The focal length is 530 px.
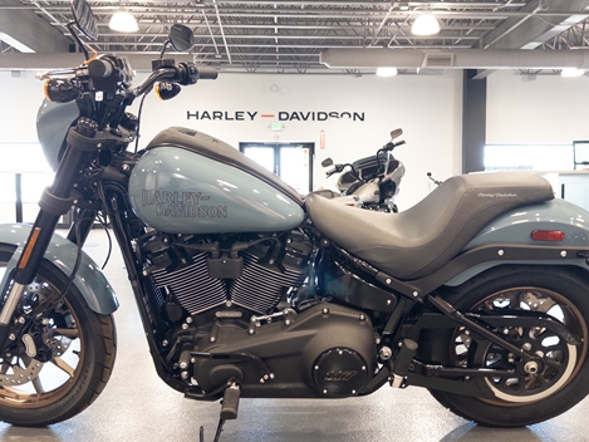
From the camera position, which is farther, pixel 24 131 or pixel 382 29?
pixel 24 131

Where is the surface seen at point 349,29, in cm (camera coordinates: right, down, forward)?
(119, -413, 1138)

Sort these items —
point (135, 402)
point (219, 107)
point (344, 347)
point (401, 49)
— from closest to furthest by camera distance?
point (344, 347) < point (135, 402) < point (401, 49) < point (219, 107)

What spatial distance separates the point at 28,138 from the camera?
45.8ft

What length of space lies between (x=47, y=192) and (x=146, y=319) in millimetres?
523

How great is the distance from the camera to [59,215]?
174 centimetres

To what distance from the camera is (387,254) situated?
171cm

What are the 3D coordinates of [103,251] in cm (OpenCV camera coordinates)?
(-282, 45, 788)

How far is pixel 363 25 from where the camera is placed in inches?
423

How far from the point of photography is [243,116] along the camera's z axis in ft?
45.4

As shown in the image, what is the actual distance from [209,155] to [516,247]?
1.04m

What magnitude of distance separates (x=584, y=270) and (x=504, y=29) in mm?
10537

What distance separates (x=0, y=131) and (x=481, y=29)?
1210 cm

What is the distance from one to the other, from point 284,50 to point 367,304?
12018 millimetres

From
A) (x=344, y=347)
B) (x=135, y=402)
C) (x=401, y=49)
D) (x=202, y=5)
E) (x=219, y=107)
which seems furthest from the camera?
(x=219, y=107)

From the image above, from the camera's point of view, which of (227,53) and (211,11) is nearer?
(211,11)

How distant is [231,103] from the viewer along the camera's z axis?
13.8m

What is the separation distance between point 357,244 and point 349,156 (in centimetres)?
1237

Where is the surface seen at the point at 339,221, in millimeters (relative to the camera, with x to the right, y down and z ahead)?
(147, 2, 1722)

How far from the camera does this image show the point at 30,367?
6.32ft

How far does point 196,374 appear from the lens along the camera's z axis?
5.56ft

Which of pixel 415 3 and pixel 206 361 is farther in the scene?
pixel 415 3

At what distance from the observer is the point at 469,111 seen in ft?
44.7
